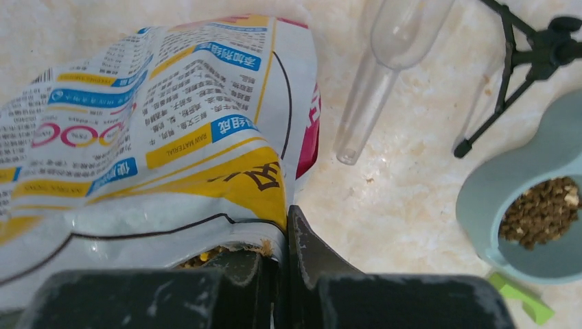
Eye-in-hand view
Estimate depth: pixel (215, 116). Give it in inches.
5.4 inches
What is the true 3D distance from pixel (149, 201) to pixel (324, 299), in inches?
3.9 inches
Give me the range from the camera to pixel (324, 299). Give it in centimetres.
3.3 centimetres
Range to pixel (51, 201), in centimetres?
14.2 centimetres
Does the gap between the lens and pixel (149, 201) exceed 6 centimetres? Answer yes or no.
Yes
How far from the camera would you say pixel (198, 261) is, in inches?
4.1 inches
